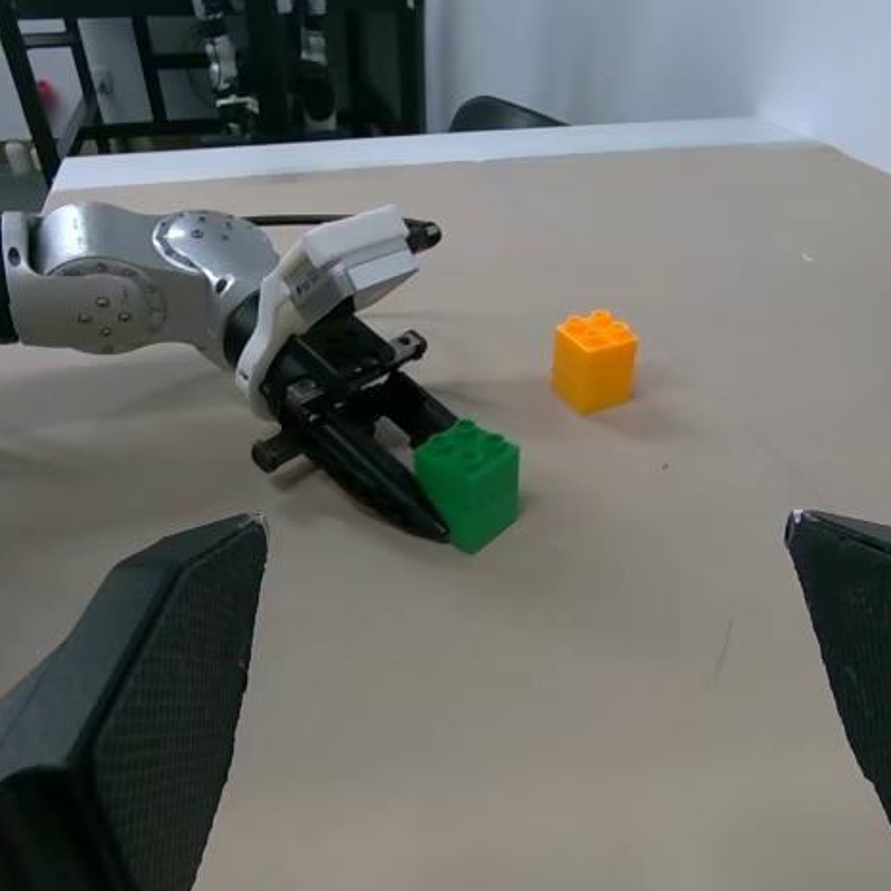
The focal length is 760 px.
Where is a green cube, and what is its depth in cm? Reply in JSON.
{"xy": [468, 485], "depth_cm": 29.0}
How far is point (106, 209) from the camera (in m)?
0.33
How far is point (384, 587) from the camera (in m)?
0.29
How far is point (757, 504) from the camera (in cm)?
33.1
